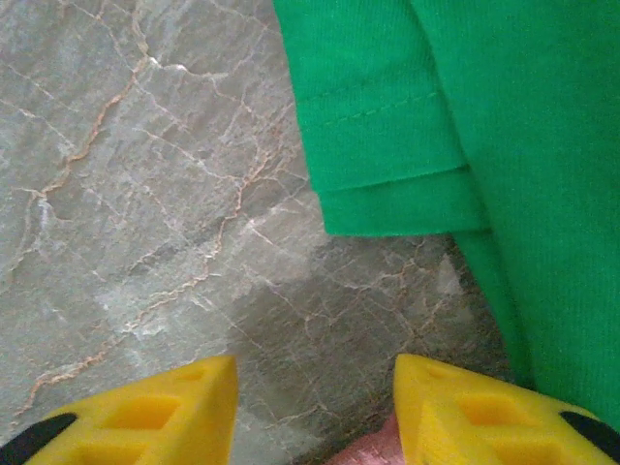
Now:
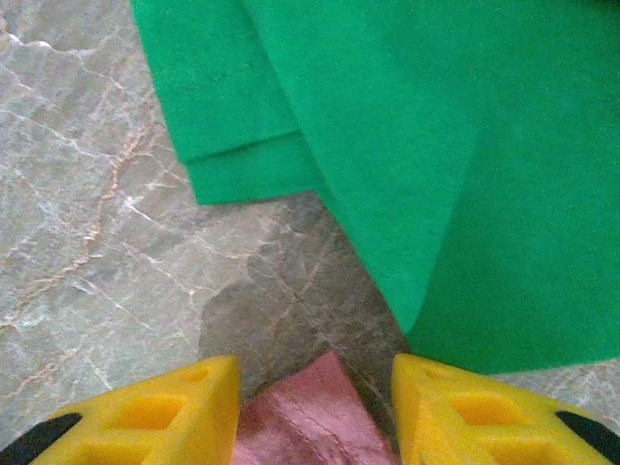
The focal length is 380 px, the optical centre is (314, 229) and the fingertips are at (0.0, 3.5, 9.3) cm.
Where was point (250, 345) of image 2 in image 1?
[363, 376]
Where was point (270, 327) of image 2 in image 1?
[385, 361]
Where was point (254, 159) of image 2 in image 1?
[398, 194]
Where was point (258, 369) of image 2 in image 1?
[368, 401]
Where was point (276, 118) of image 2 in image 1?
[436, 154]
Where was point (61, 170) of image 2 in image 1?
[188, 188]
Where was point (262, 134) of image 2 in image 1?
[413, 171]
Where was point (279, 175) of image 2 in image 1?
[424, 214]
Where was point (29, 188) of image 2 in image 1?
[156, 204]
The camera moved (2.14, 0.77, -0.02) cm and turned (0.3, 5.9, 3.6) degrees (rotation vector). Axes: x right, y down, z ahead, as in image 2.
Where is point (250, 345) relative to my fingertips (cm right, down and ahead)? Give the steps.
In image 1: (363, 376)
Lens distortion: small
Corrected for the turn = (363, 376) rotated by (-0.3, -5.9, -3.6) degrees = (333, 375)
Shift in x = 333 - 250 = 83 px
Pixels from centre = 333 - 314 = 19 px
Depth = (focal length × move right - pixels from centre × move ahead) / shift = (380 × 2.14 - 19 × (-0.02)) / 83 = (813.2 - (-0.38)) / 83 = 813.58 / 83 = 9.8 cm
Right of the camera = (x - centre x) × depth / focal length = (250 - 314) × 9.8 / 380 = -1.7 cm
Down from the camera = (y - centre y) × depth / focal length = (345 - 229) × 9.8 / 380 = 3.0 cm
From the fingertips = (right, down, depth) - fingertips = (-1.7, 3.0, 9.8) - (0.0, 3.5, 9.3) = (-1.7, -0.5, 0.5) cm
Would closing now pinch that exact spot? maybe
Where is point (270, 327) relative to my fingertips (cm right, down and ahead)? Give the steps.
In image 1: (385, 361)
Lens distortion: small
Corrected for the turn = (385, 361) rotated by (-0.3, -5.9, -3.6) degrees = (353, 358)
Shift in x = 353 - 270 = 83 px
Pixels from centre = 353 - 314 = 39 px
Depth = (focal length × move right - pixels from centre × move ahead) / shift = (380 × 2.14 - 39 × (-0.02)) / 83 = (813.2 - (-0.78)) / 83 = 813.98 / 83 = 9.8 cm
Right of the camera = (x - centre x) × depth / focal length = (270 - 314) × 9.8 / 380 = -1.1 cm
Down from the camera = (y - centre y) × depth / focal length = (327 - 229) × 9.8 / 380 = 2.5 cm
From the fingertips = (right, down, depth) - fingertips = (-1.1, 2.5, 9.8) - (0.0, 3.5, 9.3) = (-1.1, -1.0, 0.5) cm
Would closing now pinch that exact spot? maybe
